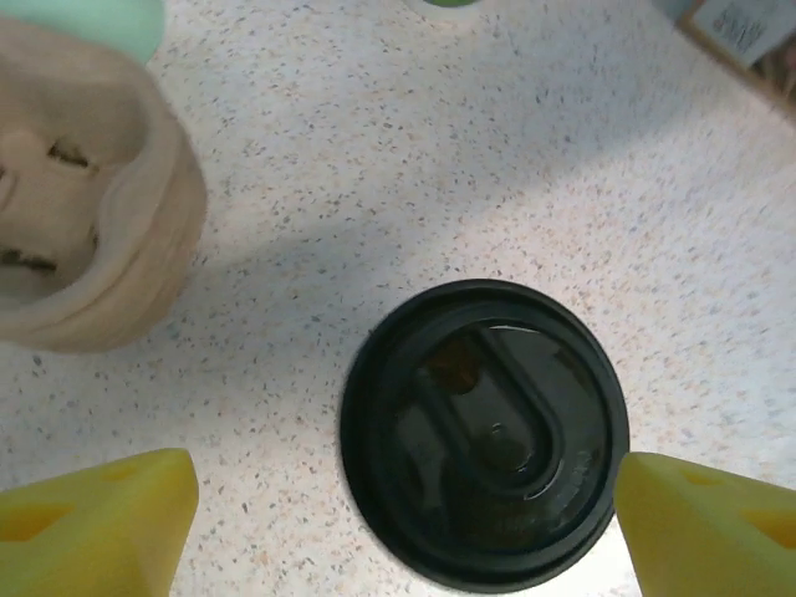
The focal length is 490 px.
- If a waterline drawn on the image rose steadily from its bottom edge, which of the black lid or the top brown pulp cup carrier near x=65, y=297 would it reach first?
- The black lid.
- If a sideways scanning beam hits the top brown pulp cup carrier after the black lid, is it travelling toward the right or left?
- Left.
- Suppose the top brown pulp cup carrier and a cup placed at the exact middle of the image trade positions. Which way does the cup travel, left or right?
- Left.
